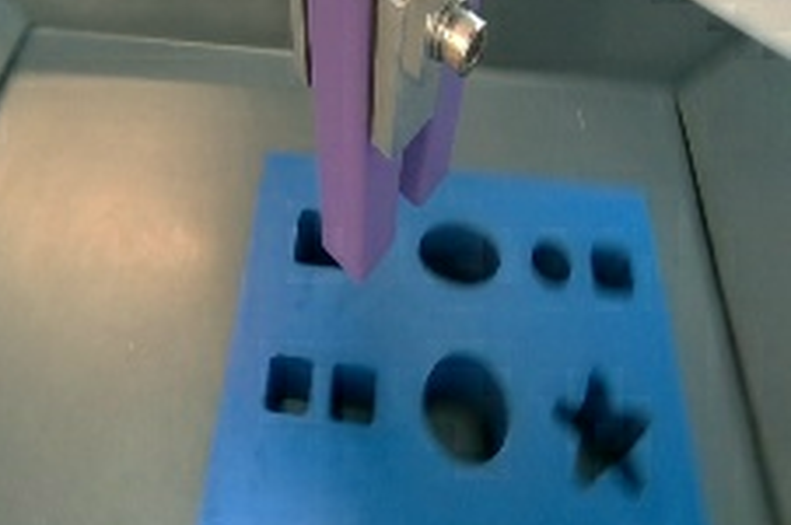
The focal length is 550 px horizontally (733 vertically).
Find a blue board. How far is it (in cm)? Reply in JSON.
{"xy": [481, 439], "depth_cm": 30.7}
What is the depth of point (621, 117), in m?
0.412
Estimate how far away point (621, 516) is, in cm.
24.5
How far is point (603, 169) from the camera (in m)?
0.391
